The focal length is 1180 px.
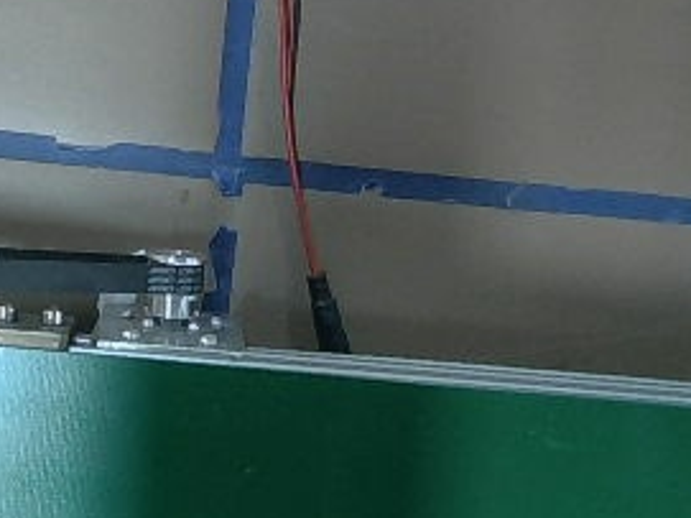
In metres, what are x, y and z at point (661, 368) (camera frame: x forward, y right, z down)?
(0.458, 0.116, 0.041)

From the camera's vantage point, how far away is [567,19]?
17.06 inches

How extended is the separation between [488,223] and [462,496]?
0.110 m

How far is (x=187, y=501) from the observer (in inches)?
14.34

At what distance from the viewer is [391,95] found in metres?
0.429

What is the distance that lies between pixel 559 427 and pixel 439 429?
3.7cm

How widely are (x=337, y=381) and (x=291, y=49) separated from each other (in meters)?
0.127

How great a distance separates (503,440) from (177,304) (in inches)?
4.43

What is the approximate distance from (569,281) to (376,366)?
0.353 feet

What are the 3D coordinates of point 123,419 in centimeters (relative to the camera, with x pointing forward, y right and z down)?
(35.9, -6.8, 5.0)

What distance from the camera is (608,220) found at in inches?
17.61

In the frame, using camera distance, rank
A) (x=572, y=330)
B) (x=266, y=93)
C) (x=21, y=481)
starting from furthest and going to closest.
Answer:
(x=572, y=330) > (x=266, y=93) > (x=21, y=481)

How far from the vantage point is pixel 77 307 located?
0.380 meters

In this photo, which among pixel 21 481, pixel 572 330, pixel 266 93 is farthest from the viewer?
pixel 572 330

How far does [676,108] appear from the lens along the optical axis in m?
0.444

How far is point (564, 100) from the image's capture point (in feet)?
1.437

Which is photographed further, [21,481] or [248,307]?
[248,307]

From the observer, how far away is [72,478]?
14.13 inches

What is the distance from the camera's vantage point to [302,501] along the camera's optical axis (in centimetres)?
36.9

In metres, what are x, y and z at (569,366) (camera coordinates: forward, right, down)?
(0.454, 0.082, 0.040)

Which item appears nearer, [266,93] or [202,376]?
[202,376]

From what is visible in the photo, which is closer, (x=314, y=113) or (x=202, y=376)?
(x=202, y=376)

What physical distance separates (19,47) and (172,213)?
8.0cm
